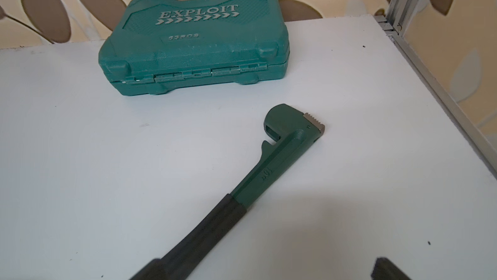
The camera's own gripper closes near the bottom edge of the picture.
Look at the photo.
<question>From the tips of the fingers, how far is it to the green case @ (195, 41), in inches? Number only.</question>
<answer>10.7</answer>
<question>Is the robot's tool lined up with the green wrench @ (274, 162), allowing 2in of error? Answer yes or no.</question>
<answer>yes</answer>
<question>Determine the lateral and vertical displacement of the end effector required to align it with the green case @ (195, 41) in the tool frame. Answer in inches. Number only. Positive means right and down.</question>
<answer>-3.7, -3.4</answer>
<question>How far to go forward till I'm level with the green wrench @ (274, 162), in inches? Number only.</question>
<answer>5.2</answer>
